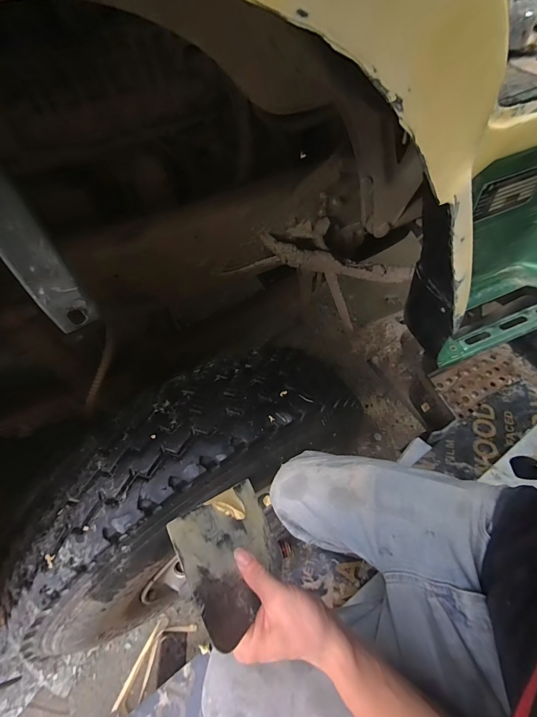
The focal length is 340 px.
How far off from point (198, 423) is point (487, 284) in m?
0.76

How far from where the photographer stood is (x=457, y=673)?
1.248ft

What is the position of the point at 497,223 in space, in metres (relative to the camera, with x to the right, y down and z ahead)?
(0.510, -0.300, 0.748)

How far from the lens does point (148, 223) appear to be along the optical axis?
912 millimetres

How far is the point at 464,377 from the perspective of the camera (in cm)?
109.8

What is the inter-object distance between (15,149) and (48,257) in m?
0.83

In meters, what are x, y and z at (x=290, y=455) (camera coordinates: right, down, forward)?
(0.047, 0.209, 0.728)

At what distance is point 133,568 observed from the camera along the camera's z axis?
2.040 feet

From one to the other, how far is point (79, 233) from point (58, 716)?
1540mm

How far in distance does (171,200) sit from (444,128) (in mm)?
878

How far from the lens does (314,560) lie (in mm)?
751

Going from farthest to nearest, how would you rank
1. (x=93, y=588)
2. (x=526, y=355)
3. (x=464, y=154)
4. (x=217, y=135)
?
(x=526, y=355) → (x=217, y=135) → (x=93, y=588) → (x=464, y=154)

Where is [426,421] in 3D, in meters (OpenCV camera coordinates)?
(0.480, 0.191, 1.023)

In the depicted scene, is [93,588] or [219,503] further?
[93,588]

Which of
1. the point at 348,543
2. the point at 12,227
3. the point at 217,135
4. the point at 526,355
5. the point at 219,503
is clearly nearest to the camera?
the point at 12,227

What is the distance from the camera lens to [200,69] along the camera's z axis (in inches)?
33.23

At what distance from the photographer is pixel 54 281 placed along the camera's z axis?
22.7cm

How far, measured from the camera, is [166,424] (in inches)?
25.24

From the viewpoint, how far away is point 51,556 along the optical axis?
578 millimetres

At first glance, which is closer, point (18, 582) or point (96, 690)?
point (18, 582)

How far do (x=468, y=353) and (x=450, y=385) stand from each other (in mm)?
415

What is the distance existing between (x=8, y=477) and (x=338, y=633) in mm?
1370

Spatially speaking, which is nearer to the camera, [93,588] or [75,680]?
[93,588]
